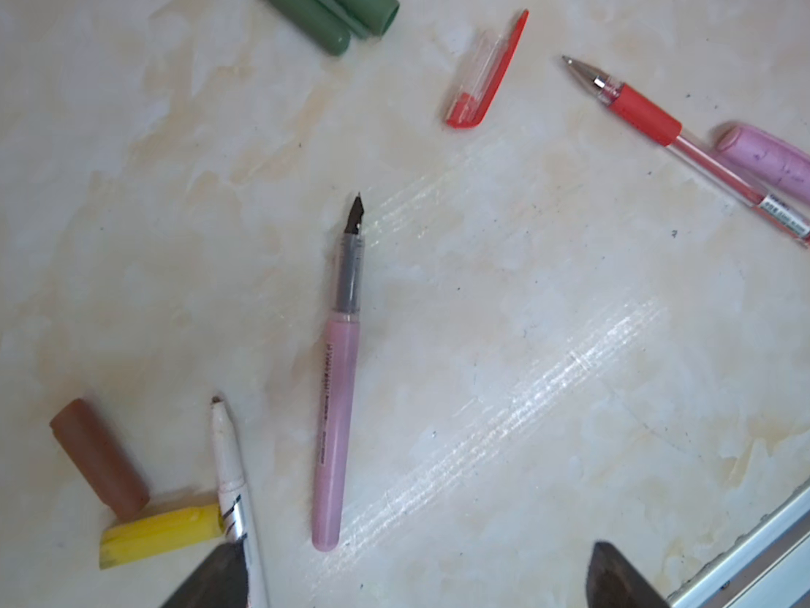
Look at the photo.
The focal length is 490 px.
[request] Which side of the lilac pen located at (x=341, y=350) is the midpoint between the lilac pen located at (x=341, y=350) and the red pen located at (x=618, y=97), right or left?
[reply] right
[request] Of the two sideways gaps around the red pen located at (x=618, y=97), is the gap to the left border the smaller one?
[reply] no
[request] Suppose the picture is drawn on a screen starting at its top row. Which shows up first, the red pen located at (x=618, y=97) or the lilac pen located at (x=341, y=350)?
[reply] the red pen
